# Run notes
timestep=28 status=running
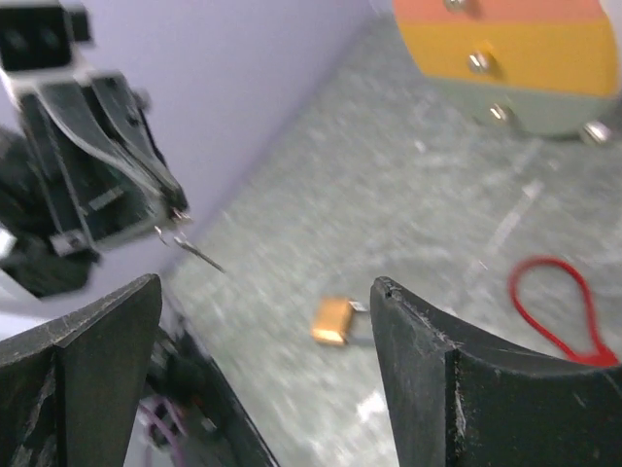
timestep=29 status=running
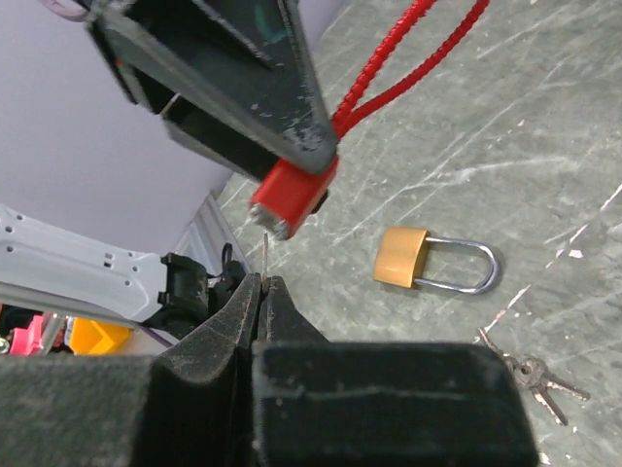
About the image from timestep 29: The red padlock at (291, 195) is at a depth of 13.9 cm.
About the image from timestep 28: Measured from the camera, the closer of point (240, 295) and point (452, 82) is point (452, 82).
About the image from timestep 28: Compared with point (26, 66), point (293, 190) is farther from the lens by 49.5 cm.
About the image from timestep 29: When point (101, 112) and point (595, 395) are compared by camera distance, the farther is point (101, 112).
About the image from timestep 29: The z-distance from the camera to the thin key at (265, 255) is 57.9 cm.
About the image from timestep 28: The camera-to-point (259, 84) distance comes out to 81.5 cm.
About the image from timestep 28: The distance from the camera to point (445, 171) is 56.4 cm.
